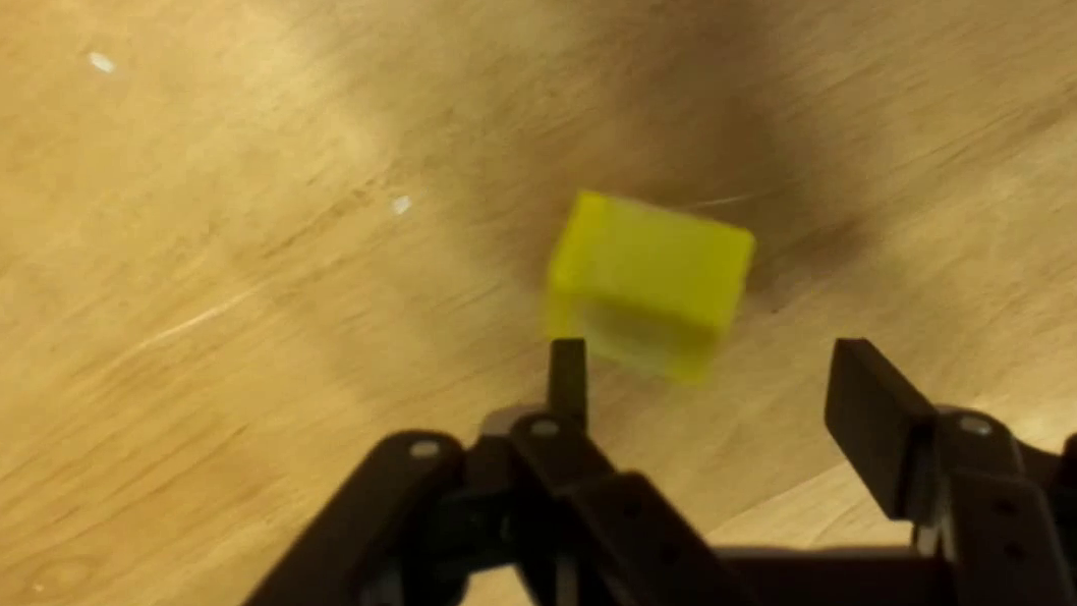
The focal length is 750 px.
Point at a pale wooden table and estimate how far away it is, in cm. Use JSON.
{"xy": [186, 520], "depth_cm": 24.0}
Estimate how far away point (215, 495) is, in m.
0.236
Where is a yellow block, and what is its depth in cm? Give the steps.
Location: (650, 267)
Endpoints: (551, 259), (735, 312)
Apparent span = sqrt((735 - 551)^2 + (312 - 259)^2) = 191 px
Real span ≈ 4.5 cm
Depth = focal length * real span / apparent span = 750 * 4.5 / 191 = 17.7 cm
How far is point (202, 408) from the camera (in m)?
0.222
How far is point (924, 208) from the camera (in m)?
0.203
